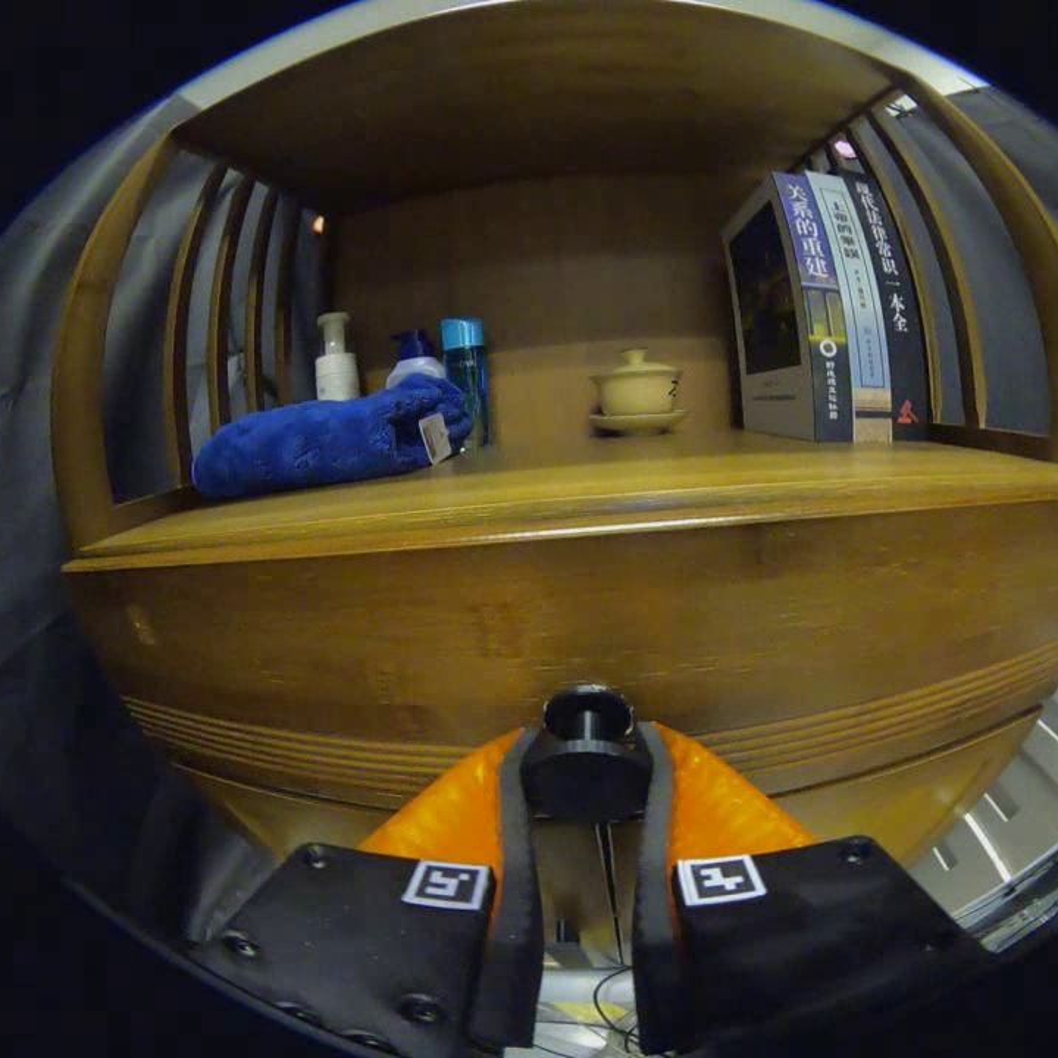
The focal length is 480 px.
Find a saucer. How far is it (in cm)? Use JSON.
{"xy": [626, 423], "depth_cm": 40.9}
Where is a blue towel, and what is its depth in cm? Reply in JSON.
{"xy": [319, 443], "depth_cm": 24.5}
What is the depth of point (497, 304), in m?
0.458
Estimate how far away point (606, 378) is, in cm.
40.3
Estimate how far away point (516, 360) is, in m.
0.479
